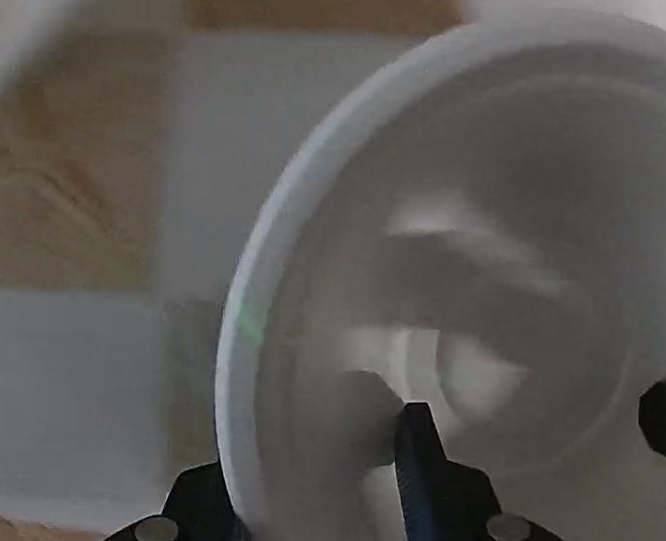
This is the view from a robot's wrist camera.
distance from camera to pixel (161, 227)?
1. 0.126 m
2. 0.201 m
1
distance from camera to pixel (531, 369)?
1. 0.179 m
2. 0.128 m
2
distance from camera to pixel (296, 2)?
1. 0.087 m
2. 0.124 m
2
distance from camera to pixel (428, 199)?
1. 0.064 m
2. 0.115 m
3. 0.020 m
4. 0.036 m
2
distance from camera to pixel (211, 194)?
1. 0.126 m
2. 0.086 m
1
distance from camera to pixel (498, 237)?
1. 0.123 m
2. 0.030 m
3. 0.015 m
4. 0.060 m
1
